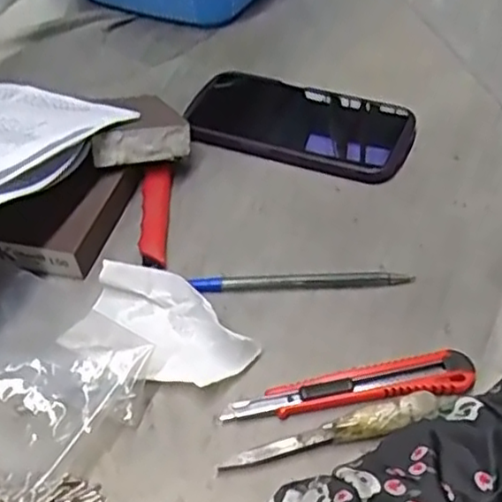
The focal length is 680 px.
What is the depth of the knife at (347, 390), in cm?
37.0
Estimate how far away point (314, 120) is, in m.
0.498
